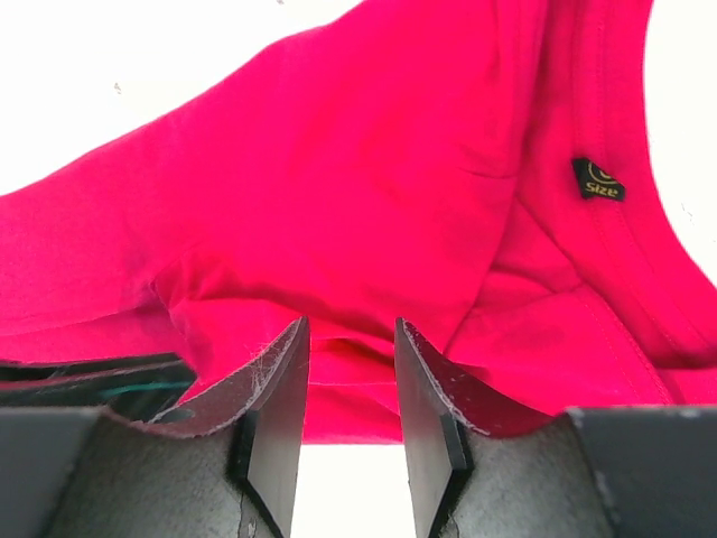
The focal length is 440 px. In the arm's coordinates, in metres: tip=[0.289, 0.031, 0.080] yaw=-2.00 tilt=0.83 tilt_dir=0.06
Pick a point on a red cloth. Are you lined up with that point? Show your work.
Red cloth: at (374, 174)
Where the gripper would land if it went straight down: (410, 298)
Error right in the image: about -0.016 m
Error up in the image: about 0.055 m
Image right, in the arm's axes = (cos(yaw), sin(yaw)) = (cos(-2.00), sin(-2.00)) = (-0.416, -0.909)
Image up, in the arm's axes = (-sin(yaw), cos(yaw)) = (0.909, -0.416)
Move = error right * image right + error up * image up = -0.016 * (-0.416, -0.909) + 0.055 * (0.909, -0.416) = (0.057, -0.008) m
New position = tip + move = (0.289, 0.031) + (0.057, -0.008) = (0.346, 0.023) m
Distance to move = sqrt(0.057^2 + (-0.008)^2) = 0.058 m
Lined up (within 0.02 m)? 0.058 >= 0.02, so no
